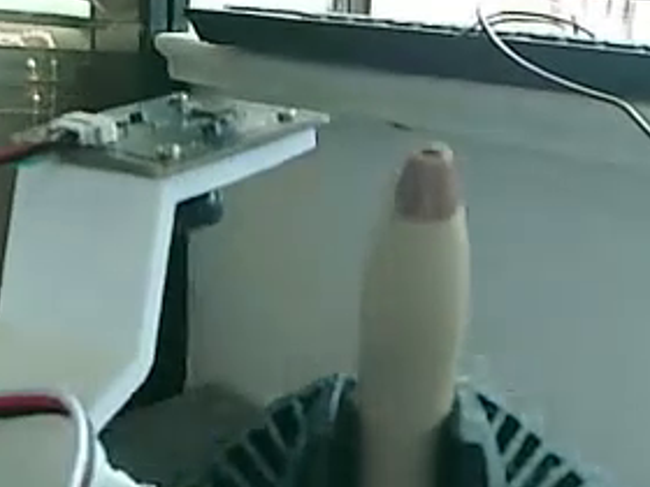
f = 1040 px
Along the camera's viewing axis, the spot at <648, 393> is 51.7cm out.
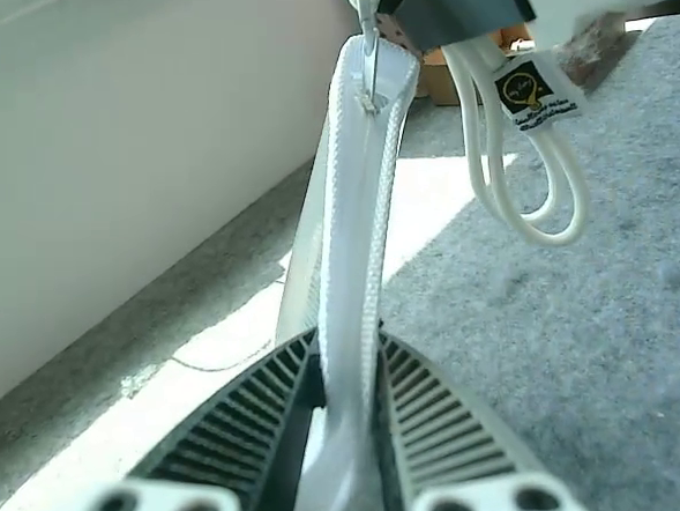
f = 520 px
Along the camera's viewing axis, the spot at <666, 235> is 30.8cm out.
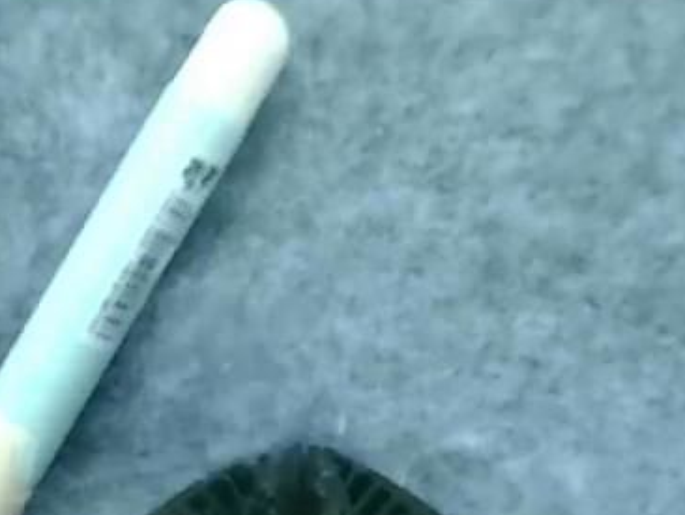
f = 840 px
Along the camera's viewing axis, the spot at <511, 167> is 12.1cm out.
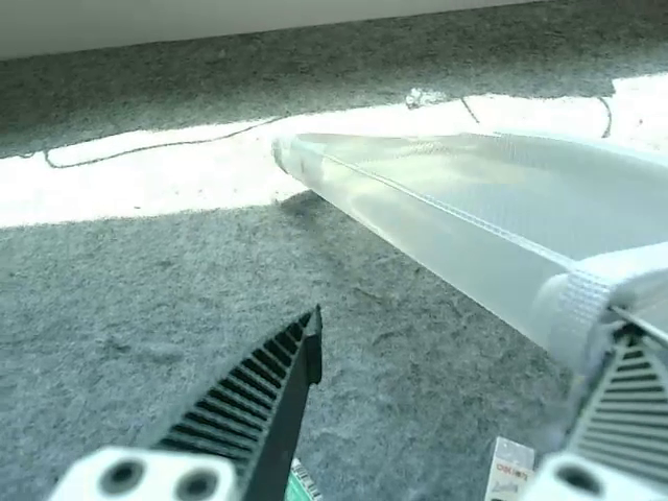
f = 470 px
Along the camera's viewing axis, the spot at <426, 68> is 38.3cm out.
